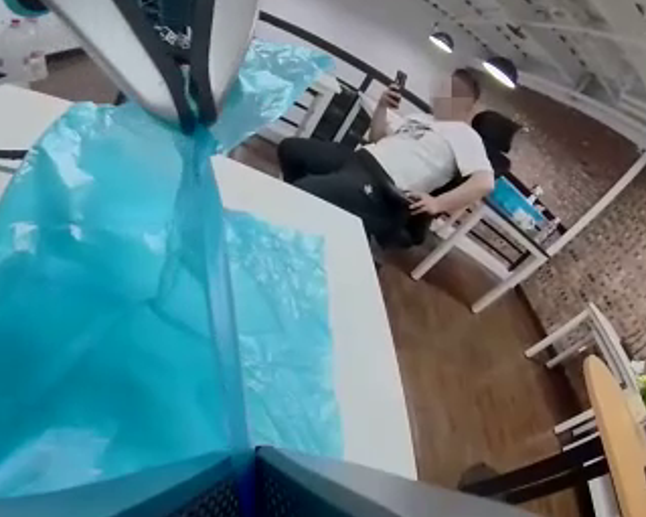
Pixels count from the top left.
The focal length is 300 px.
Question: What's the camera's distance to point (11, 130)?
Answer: I'd say 9.1 in.

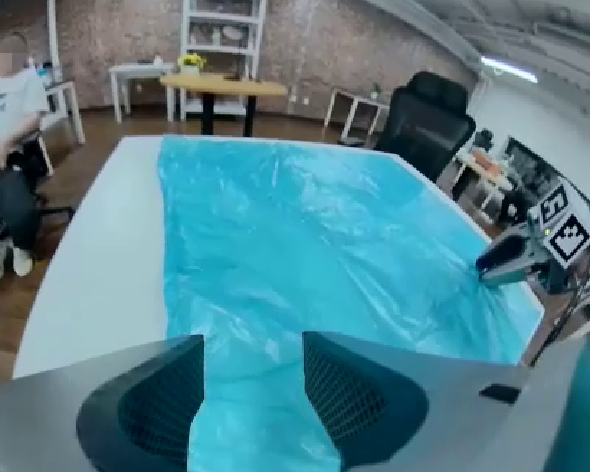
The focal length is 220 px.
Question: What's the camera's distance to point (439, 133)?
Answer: I'd say 43.3 in.

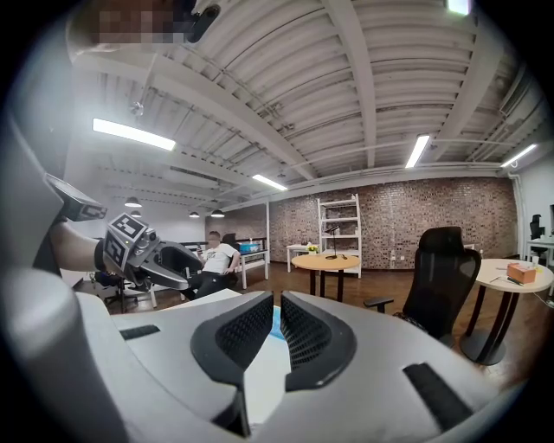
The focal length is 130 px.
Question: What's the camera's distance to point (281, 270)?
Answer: I'd say 149.6 in.

